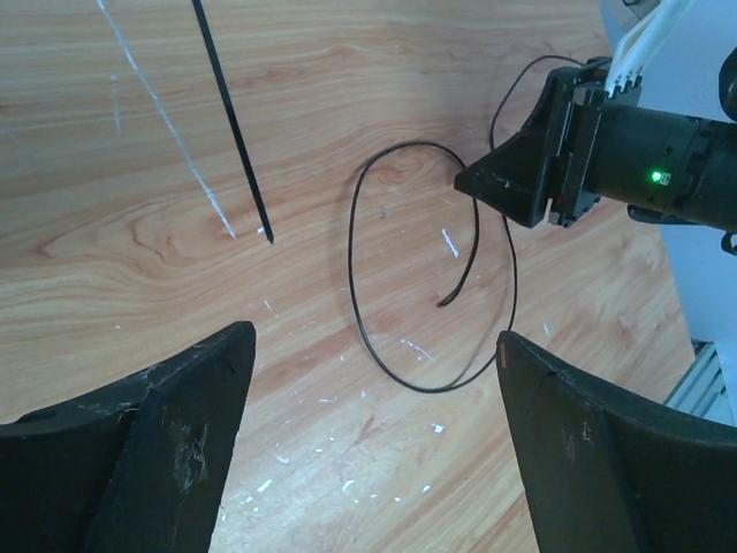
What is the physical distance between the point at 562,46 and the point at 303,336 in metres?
0.440

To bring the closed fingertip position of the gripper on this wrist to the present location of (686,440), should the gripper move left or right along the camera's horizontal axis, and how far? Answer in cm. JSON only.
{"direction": "right", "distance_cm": 4.3}

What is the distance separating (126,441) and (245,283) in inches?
7.69

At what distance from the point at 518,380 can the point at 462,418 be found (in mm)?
247

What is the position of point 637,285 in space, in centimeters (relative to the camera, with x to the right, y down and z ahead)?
(31.7, 0.5, 54.0)

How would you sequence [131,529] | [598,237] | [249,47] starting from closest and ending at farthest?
[131,529]
[249,47]
[598,237]

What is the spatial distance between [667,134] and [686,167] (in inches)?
0.87

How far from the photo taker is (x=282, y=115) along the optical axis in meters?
0.289

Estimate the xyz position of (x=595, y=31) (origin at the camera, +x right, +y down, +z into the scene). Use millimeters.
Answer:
(267, -302, 539)

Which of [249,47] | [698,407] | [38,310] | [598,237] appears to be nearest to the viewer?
[38,310]

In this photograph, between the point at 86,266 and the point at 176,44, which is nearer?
the point at 86,266

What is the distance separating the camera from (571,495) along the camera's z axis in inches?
3.52

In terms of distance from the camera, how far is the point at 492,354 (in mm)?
381

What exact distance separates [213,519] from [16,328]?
154mm

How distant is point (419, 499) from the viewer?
1.062 ft

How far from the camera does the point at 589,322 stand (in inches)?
18.60

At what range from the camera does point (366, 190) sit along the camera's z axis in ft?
1.056

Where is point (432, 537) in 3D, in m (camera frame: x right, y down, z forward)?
(0.042, 0.188, 0.327)

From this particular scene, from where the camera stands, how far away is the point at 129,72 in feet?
0.783

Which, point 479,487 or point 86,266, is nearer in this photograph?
point 86,266

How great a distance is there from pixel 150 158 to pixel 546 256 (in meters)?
0.353

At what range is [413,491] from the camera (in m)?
0.321

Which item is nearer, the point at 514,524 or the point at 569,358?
the point at 514,524

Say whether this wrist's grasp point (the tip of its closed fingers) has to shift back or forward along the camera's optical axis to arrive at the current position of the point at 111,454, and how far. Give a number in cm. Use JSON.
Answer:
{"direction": "back", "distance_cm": 7.9}

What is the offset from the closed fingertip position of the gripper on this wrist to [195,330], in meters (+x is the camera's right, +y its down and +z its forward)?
(-0.098, 0.009, 0.097)

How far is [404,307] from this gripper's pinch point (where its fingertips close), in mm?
184

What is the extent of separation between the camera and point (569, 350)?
44.7 centimetres
